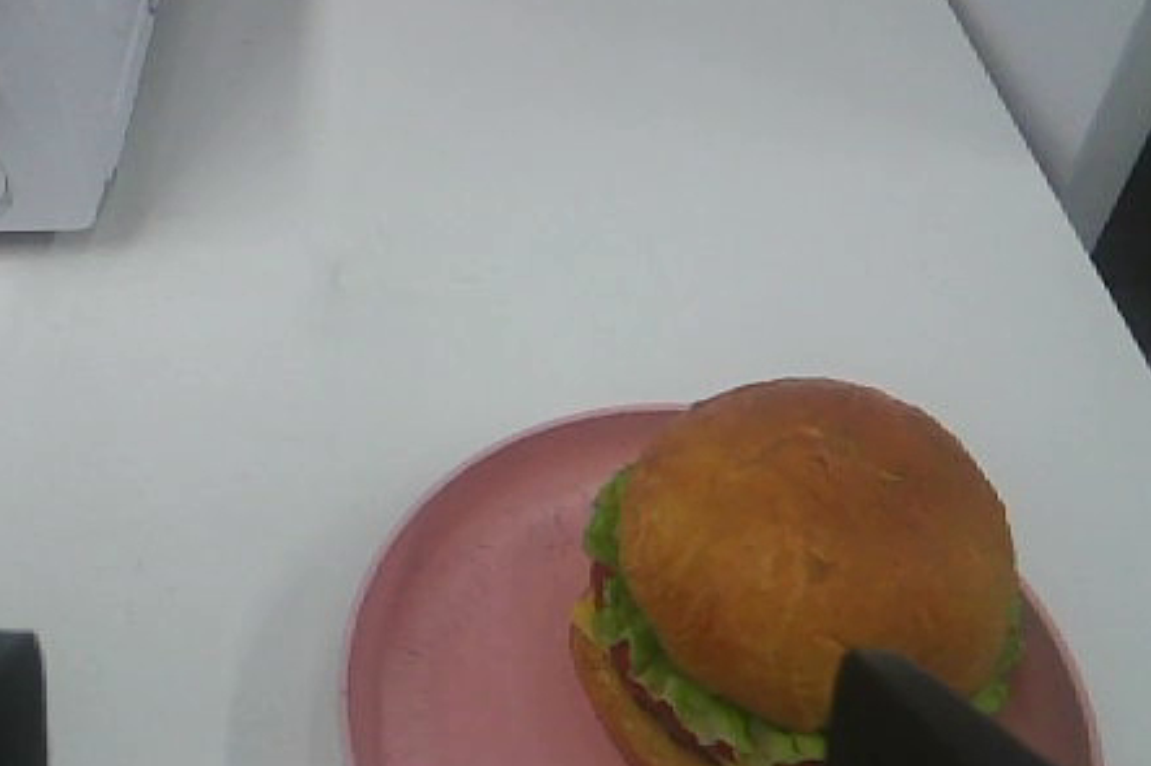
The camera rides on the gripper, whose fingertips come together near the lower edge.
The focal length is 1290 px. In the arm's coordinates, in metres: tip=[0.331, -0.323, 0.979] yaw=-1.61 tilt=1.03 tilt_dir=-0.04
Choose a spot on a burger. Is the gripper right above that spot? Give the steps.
Burger: at (811, 577)
Where the gripper would land: below the picture
Offset right in the picture ≈ 0.089 m
Offset up in the picture ≈ 0.105 m
Picture right, in the arm's axes = (cos(yaw), sin(yaw)) = (cos(-1.61), sin(-1.61)) = (-0.039, -0.999)
Picture up, in the arm's axes = (-sin(yaw), cos(yaw)) = (0.999, -0.039)
Move = offset right × picture right + offset up × picture up = 0.089 × (-0.039, -0.999) + 0.105 × (0.999, -0.039) = (0.101, -0.093) m
Goal = tip + move = (0.331, -0.323) + (0.101, -0.093) = (0.432, -0.416) m
Length of the move = √(0.101² + (-0.093)²) = 0.137 m
Lined up (within 0.02 m)? 0.137 ≥ 0.02, so no
